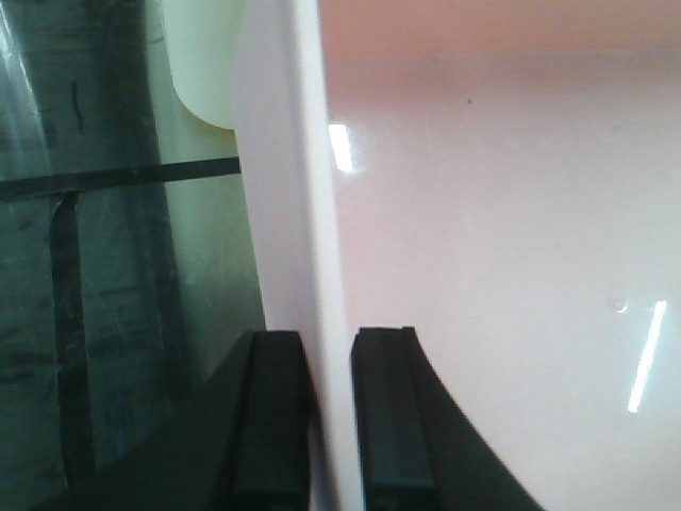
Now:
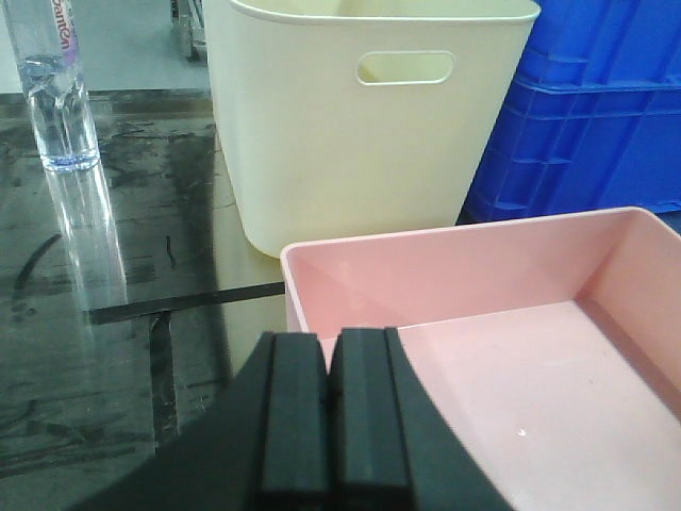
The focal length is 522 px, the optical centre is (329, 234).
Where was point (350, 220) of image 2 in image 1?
hidden
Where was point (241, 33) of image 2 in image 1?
out of view
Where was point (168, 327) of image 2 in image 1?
[74, 214]
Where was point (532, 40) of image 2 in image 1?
out of view
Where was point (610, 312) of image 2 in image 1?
hidden
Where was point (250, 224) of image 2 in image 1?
[181, 79]
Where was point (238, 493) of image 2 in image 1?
on the gripper
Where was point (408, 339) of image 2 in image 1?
[366, 243]
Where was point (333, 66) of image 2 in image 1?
out of view
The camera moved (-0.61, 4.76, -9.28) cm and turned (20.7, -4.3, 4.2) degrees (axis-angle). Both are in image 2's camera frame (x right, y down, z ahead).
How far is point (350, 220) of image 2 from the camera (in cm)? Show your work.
Same point in image 1: hidden, so can't triangulate
Depth by eye ≈ 48.8 cm
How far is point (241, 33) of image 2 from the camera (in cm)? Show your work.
Same point in image 1: out of view, so can't triangulate
Depth by eye ≈ 37.4 cm
